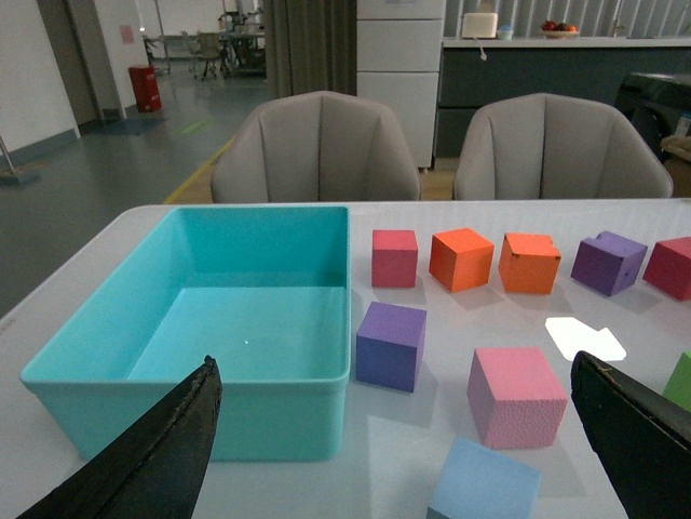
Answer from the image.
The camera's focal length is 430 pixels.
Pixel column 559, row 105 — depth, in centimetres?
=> 102.1 cm
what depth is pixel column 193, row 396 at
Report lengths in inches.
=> 3.3 in
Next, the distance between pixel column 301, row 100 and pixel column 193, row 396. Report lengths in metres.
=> 1.000 m
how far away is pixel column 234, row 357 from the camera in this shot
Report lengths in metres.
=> 0.467 m
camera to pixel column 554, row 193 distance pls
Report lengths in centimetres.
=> 102.7 cm
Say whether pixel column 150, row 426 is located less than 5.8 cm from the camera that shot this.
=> Nope
